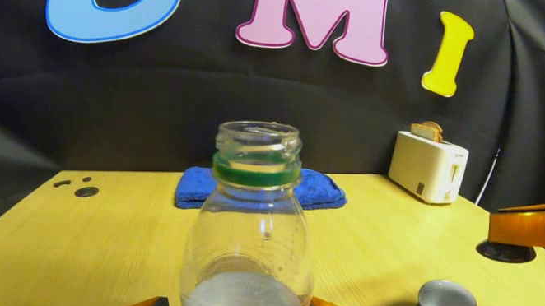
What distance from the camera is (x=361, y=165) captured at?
718 mm

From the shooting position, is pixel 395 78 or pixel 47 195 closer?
pixel 47 195

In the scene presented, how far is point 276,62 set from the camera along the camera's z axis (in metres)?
0.52

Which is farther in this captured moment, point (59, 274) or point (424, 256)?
point (424, 256)

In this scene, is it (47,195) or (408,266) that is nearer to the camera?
(408,266)

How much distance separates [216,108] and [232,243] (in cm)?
48.5

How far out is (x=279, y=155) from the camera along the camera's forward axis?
77 mm

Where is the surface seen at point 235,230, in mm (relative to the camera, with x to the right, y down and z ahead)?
(-12, 29, 83)

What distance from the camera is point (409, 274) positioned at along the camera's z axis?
1.004 ft

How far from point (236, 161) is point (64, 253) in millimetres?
345

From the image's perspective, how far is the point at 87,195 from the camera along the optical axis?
41.7 cm

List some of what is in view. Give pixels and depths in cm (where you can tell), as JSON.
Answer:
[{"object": "water bottle", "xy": [244, 267]}, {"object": "uncovered teacup", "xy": [443, 304], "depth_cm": 20.7}]

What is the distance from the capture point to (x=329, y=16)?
495 millimetres

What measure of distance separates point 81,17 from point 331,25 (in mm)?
508

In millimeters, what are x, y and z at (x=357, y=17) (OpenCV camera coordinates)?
(202, -353, 510)

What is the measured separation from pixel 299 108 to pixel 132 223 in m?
0.43

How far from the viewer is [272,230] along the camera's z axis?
84 mm

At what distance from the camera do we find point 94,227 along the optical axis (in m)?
0.33
